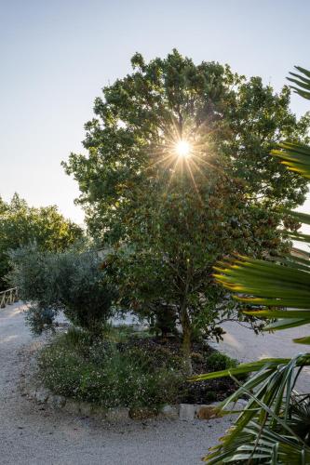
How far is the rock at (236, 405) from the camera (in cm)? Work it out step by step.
Endpoints: (225, 405), (245, 405)
True size ≈ 35.1 cm
Size in the image = 245 − 225 = 20 px
Focal length ≈ 420 px
Distance from the camera = focal length × true size / size in the image = 420 × 35.1 / 20 = 737.1 cm
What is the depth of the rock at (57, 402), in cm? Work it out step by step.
Endpoints: (47, 402), (65, 402)
True size ≈ 34.3 cm
Size in the image = 65 − 47 = 18 px
Distance from the camera = focal length × true size / size in the image = 420 × 34.3 / 18 = 800.3 cm
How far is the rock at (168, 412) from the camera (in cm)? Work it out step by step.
Endpoints: (161, 412), (178, 412)
True size ≈ 28.6 cm
Size in the image = 178 − 161 = 17 px
Distance from the camera = focal length × true size / size in the image = 420 × 28.6 / 17 = 706.6 cm
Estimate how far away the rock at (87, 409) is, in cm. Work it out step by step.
Endpoints: (86, 402), (86, 417)
True size ≈ 25.2 cm
Size in the image = 417 − 402 = 15 px
Distance from the camera = focal length × true size / size in the image = 420 × 25.2 / 15 = 705.6 cm
